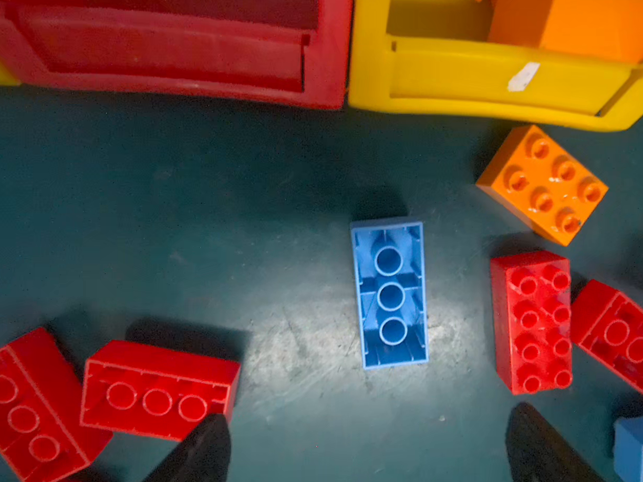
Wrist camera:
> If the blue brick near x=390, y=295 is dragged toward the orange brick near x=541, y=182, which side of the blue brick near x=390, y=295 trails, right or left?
Left.
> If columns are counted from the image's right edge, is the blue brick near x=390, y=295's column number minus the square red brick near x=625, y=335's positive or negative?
Positive.
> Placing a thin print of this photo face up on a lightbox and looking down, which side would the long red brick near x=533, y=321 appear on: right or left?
Right.
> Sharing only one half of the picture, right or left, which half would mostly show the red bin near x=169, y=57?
Left.
